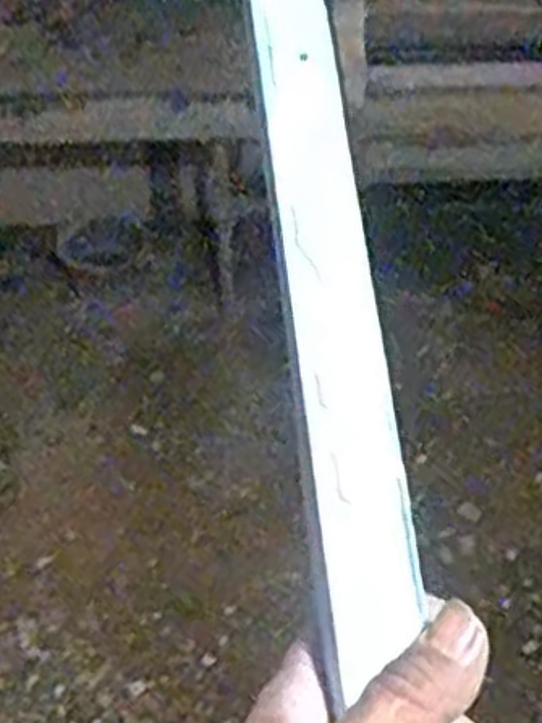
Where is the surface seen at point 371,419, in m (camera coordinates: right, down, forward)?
(0.033, 0.020, 0.350)

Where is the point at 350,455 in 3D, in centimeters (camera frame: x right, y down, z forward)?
(2.6, 3.1, 34.5)

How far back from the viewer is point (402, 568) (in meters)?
0.33

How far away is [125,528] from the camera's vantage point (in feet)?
1.50

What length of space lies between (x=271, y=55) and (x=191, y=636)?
0.830 ft

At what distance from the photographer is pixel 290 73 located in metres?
0.42

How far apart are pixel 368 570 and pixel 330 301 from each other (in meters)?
0.10

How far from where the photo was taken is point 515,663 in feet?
8.88

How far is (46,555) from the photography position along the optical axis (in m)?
0.44

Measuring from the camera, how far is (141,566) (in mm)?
465

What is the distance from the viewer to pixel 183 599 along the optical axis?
476mm

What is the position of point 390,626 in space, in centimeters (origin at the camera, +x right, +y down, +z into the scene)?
(3.6, 8.1, 31.8)

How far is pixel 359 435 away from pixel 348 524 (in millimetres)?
30

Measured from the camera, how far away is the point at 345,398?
353 mm

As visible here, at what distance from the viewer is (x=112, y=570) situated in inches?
18.00
